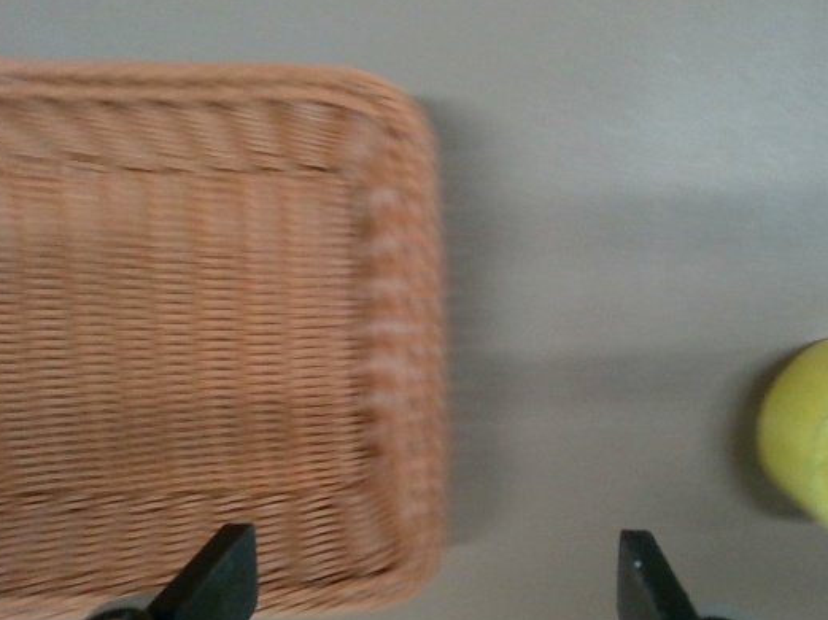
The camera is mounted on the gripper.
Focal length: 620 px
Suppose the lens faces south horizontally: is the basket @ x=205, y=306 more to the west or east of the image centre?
East.
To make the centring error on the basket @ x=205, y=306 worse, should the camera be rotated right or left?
Right.
